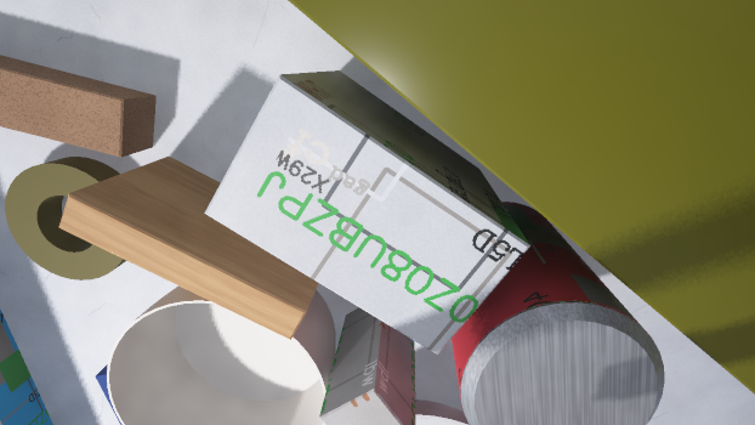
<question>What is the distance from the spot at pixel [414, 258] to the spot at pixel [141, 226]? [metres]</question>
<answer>0.113</answer>
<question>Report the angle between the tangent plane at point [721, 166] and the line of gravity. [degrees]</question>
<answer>90</answer>
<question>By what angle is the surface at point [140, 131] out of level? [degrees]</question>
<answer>90</answer>
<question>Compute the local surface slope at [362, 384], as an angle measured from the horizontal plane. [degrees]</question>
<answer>90</answer>
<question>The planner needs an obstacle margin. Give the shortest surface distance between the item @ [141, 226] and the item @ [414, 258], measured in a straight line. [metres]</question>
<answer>0.032</answer>
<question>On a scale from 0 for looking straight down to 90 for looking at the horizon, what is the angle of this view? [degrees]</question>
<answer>17</answer>
